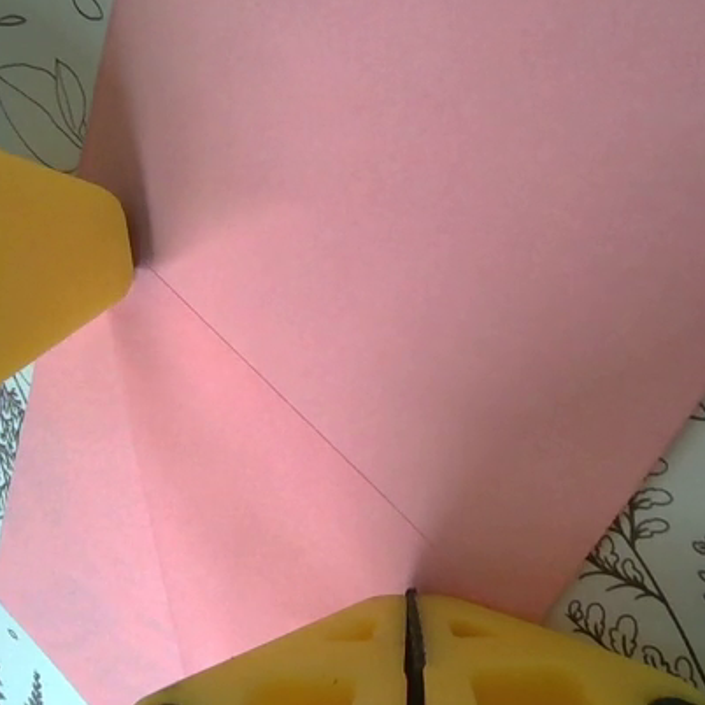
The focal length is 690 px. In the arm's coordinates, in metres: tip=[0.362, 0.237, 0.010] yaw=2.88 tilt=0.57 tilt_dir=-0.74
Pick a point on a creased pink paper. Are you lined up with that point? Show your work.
Creased pink paper: at (542, 242)
Going straight down, the gripper lands at: (416, 624)
Offset right in the picture ≈ 0.017 m
Offset up in the picture ≈ 0.051 m
Picture right, in the arm's axes = (cos(yaw), sin(yaw)) = (cos(2.88), sin(2.88)) = (-0.966, 0.259)
Picture up, in the arm's axes = (-sin(yaw), cos(yaw)) = (-0.259, -0.966)
Move = offset right × picture right + offset up × picture up = 0.017 × (-0.966, 0.259) + 0.051 × (-0.259, -0.966) = (-0.030, -0.045) m
Target = tip + move = (0.362, 0.237) + (-0.030, -0.045) = (0.332, 0.192) m
Distance to move = √((-0.030)² + (-0.045)²) = 0.054 m
Lined up (within 0.02 m)? 0.054 ≥ 0.02, so no
